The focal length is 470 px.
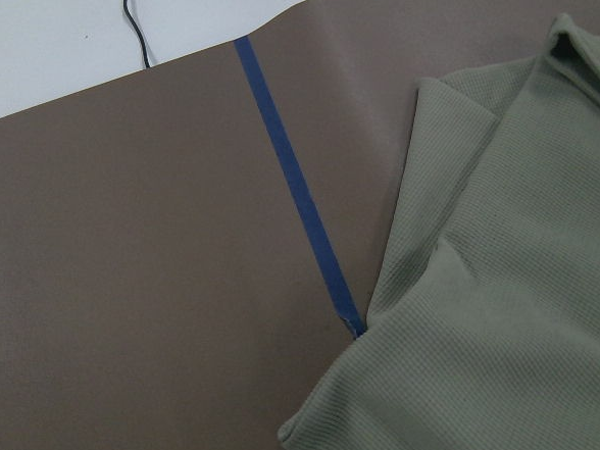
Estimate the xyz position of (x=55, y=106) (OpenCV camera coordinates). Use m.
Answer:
(-0.163, -0.079, 0.314)

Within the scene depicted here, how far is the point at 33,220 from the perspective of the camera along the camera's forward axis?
0.930ft

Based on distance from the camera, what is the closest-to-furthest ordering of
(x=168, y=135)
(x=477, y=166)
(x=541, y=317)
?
(x=541, y=317) → (x=477, y=166) → (x=168, y=135)

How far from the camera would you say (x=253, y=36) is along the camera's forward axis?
0.318 meters

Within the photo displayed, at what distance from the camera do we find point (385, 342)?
0.217 metres

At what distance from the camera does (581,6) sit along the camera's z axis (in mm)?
307

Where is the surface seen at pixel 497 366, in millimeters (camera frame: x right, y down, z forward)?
(94, 68, 227)

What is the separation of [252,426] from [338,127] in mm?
173

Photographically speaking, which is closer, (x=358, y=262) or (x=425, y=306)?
(x=425, y=306)

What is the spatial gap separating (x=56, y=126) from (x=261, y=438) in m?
0.234

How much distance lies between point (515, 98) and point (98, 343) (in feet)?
0.905

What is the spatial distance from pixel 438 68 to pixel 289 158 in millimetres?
110

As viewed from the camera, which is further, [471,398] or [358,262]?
[358,262]

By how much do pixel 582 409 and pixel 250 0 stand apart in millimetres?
438

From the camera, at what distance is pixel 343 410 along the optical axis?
223mm

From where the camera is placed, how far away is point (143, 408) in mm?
237

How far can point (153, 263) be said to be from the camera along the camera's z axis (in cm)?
26.6

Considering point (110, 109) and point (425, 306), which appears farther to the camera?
point (110, 109)

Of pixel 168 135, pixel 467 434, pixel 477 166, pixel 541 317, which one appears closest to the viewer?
pixel 467 434

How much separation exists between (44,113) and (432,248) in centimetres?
26.2

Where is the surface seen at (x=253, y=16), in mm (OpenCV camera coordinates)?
(-45, -203, 464)

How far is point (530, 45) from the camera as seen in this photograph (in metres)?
0.300

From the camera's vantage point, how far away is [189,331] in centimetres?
25.0
